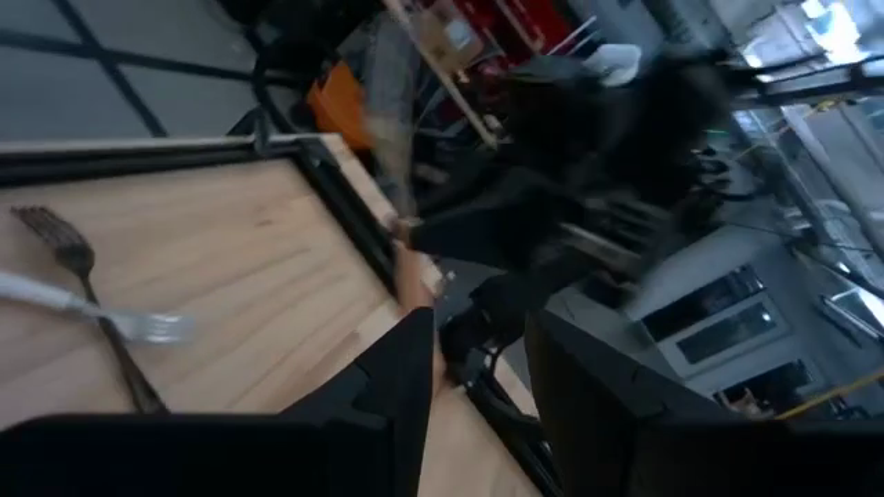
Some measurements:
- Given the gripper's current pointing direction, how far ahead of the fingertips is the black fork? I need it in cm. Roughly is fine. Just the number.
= 21
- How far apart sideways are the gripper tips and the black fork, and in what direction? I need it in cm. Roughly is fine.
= 30 to the left
